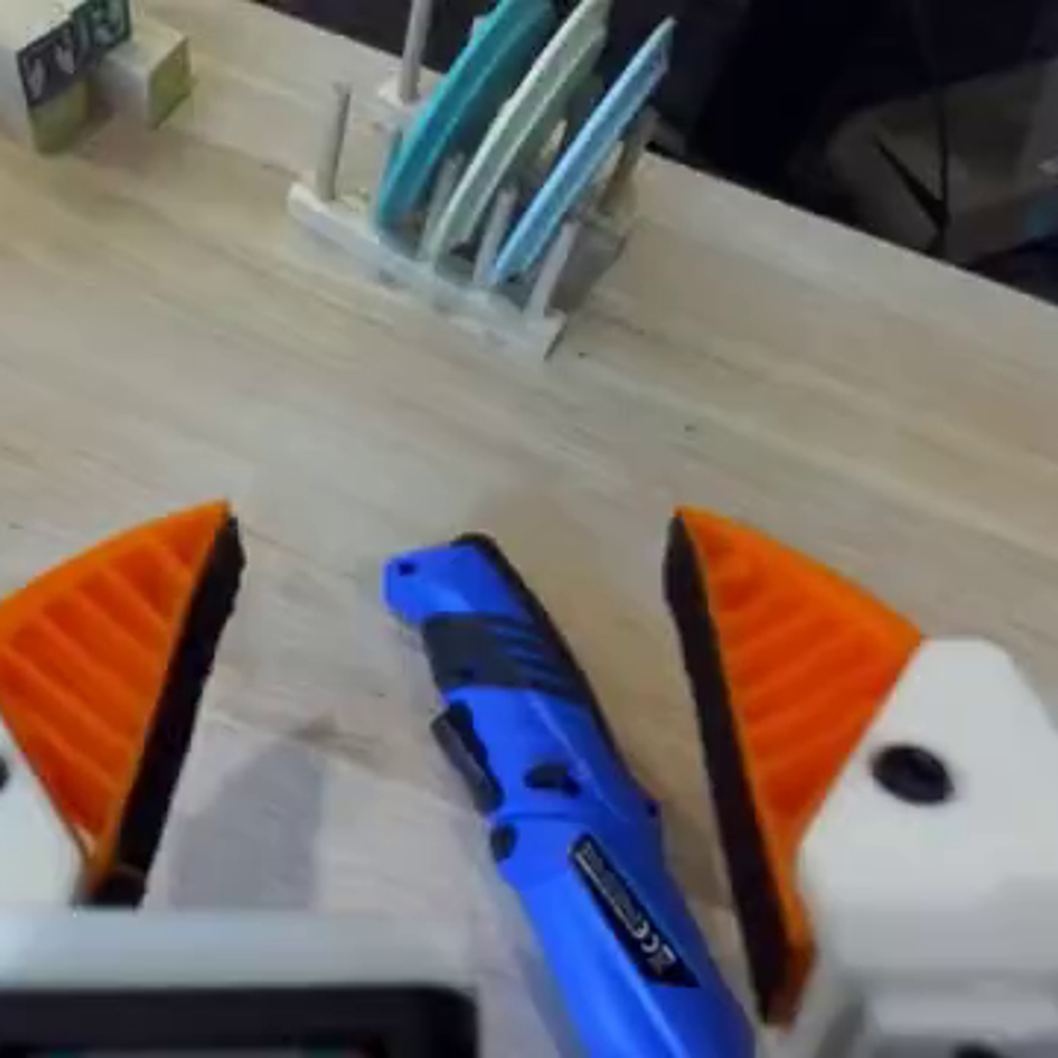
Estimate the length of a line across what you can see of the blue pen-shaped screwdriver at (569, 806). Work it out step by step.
Real size ≈ 4.9 cm
Edges: (493, 844), (633, 776)
Size in pixels = √((633 - 493)² + (844 - 776)²) = 156 px
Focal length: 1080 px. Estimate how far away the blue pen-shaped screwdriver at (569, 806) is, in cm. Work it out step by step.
Depth = focal length · real size / size in pixels = 1080 · 4.9 / 156 = 33.9 cm
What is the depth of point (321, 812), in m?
0.357
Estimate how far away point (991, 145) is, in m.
1.629
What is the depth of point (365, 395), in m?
0.429
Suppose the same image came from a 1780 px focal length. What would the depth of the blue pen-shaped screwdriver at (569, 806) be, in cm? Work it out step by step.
Depth = focal length · real size / size in pixels = 1780 · 4.9 / 156 = 55.9 cm
